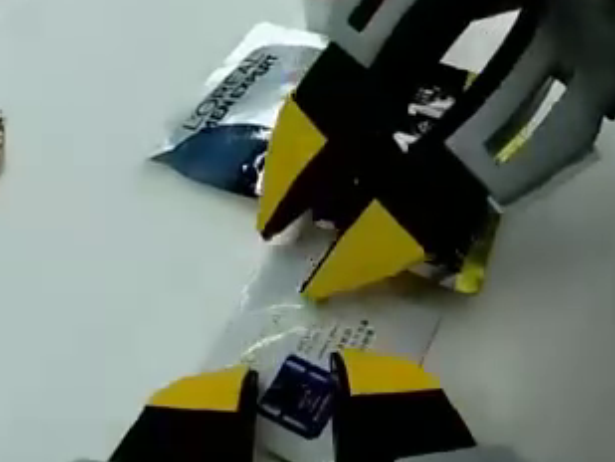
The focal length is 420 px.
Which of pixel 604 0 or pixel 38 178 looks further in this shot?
pixel 38 178

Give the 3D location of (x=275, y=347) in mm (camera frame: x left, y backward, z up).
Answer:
(10, -138, -39)

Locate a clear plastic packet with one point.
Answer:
(315, 335)

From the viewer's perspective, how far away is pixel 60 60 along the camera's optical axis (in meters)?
0.25

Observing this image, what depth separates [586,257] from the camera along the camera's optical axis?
14.3cm

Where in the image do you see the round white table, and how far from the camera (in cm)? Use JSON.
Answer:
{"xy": [26, 305], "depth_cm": 14.8}

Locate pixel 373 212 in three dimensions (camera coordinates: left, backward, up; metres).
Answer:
(-0.017, -0.110, 0.005)

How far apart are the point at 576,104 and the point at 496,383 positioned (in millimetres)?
91

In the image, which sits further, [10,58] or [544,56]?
[10,58]

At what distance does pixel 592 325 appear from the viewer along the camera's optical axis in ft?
0.42

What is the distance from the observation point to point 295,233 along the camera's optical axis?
16.0cm

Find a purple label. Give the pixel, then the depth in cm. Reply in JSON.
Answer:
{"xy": [299, 393], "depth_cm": 12.9}

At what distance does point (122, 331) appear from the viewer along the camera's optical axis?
143mm

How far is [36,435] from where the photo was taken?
119mm

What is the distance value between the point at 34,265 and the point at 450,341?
6.73 inches

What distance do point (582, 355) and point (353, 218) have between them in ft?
0.33

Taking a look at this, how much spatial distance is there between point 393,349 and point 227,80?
0.520 feet

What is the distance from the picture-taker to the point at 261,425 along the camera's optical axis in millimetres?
124

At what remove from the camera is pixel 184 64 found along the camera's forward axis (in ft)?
0.74

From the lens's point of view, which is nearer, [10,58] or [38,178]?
[38,178]
